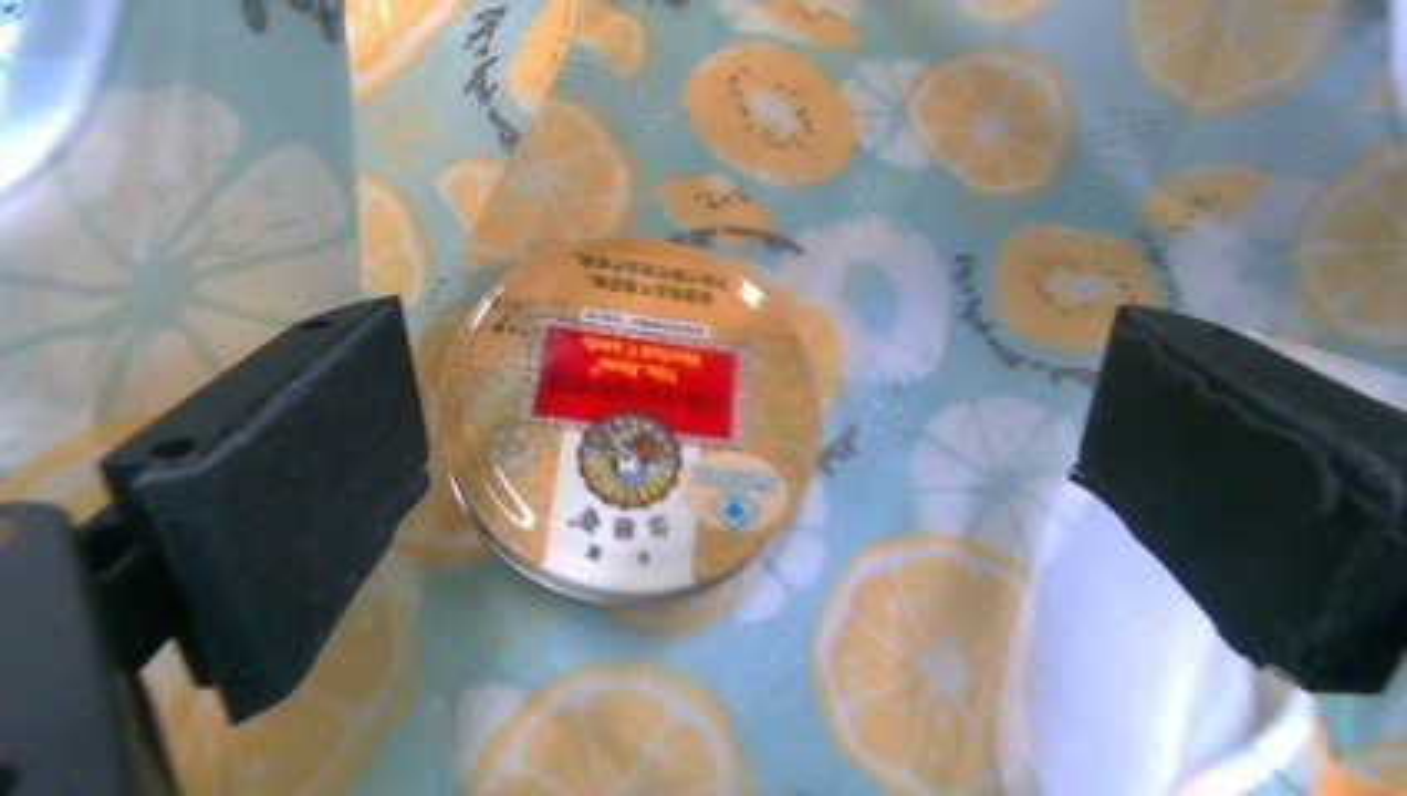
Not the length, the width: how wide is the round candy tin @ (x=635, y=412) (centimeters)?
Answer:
6.8 cm
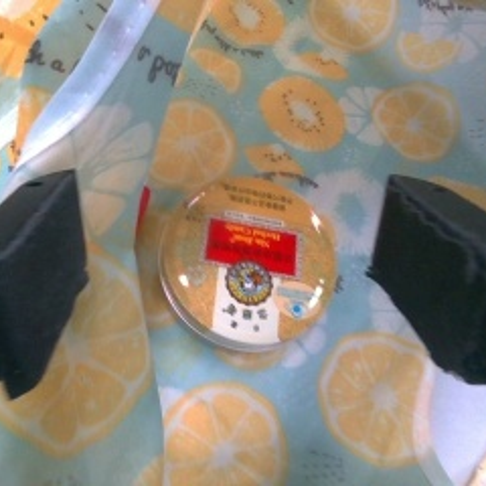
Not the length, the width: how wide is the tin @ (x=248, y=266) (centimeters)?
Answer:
6.9 cm
